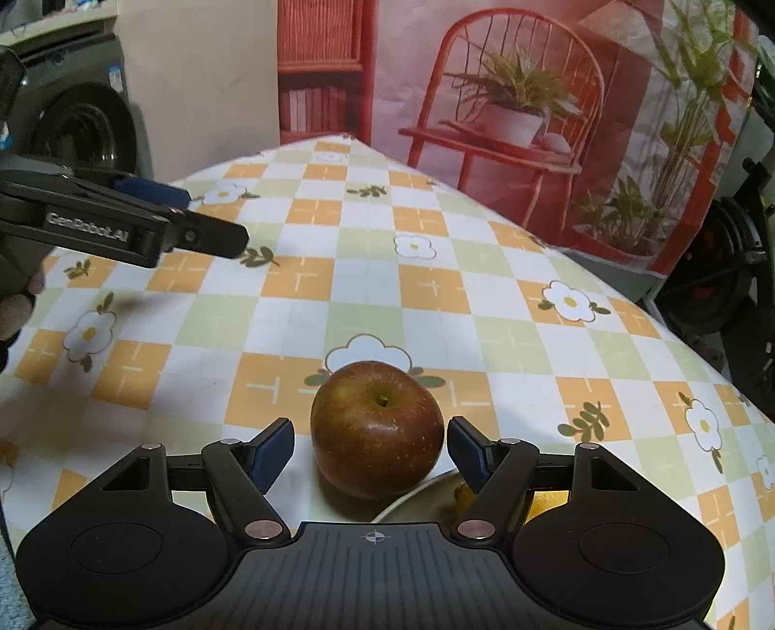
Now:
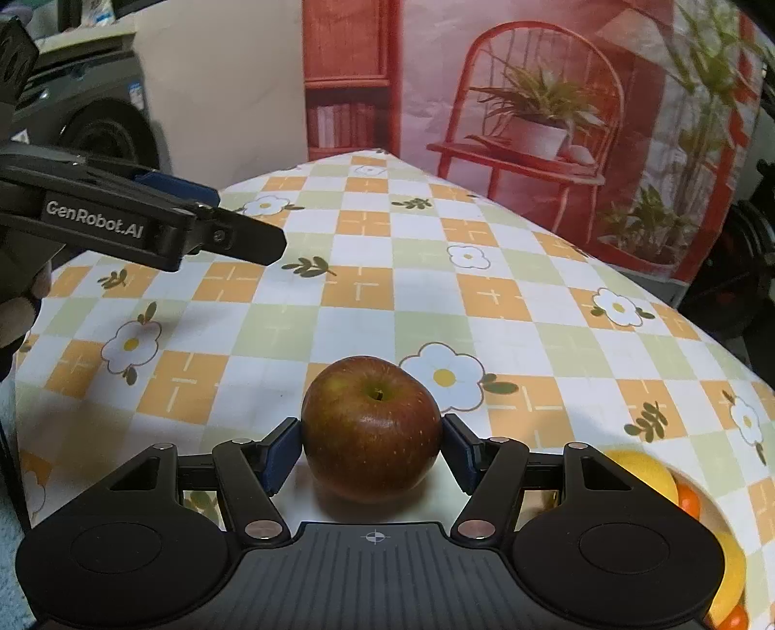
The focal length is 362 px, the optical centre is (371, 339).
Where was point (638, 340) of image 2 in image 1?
[587, 336]
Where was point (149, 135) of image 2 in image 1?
[127, 117]
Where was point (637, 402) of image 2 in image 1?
[576, 402]
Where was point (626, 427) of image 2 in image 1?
[560, 427]
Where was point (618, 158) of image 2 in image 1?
[596, 148]
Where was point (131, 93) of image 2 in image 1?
[111, 76]
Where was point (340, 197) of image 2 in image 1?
[297, 185]
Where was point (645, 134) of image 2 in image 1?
[626, 125]
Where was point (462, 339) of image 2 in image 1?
[394, 331]
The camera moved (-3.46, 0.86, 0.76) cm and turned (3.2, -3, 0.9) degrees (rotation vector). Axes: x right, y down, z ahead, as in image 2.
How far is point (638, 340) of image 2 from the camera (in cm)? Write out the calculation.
Same point in image 1: (587, 336)
Lens distortion: too large to triangulate
Depth by eye ≈ 25.4 cm
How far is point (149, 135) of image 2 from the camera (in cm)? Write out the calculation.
Same point in image 1: (127, 117)
Lens distortion: too large to triangulate
Depth by eye ≈ 86.6 cm
